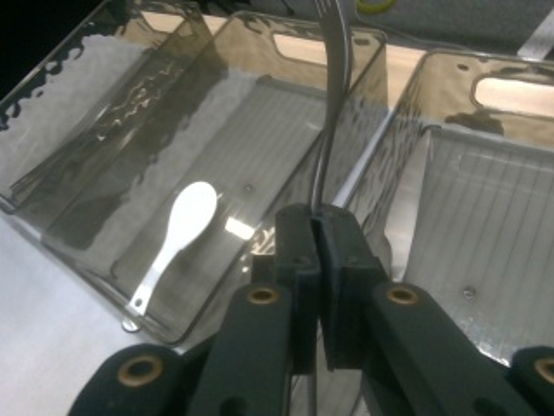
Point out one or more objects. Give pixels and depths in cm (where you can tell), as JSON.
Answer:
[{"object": "spoon", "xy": [175, 238], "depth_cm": 30.9}, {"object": "fork", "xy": [333, 85]}]

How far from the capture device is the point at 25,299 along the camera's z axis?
13.92 inches

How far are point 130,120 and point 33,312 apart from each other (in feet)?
0.647

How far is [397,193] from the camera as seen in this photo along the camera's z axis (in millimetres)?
296

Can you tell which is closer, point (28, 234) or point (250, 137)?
point (250, 137)

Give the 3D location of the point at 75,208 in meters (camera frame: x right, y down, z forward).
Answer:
(-0.156, 0.001, 0.291)

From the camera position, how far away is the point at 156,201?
35.5 centimetres

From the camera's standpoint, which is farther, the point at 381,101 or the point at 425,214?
the point at 381,101

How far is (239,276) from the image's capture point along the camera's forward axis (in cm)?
22.7

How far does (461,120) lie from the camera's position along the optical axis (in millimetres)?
302

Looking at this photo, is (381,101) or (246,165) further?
(246,165)

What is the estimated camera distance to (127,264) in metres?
0.337

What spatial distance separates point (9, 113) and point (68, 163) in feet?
0.499

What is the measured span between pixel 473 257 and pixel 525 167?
0.274 ft

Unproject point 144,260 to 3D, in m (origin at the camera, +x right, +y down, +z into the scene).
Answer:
(-0.117, 0.047, 0.333)

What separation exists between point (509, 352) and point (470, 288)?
4.3cm

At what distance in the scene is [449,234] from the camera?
0.880 ft

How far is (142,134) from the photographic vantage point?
31.8 centimetres
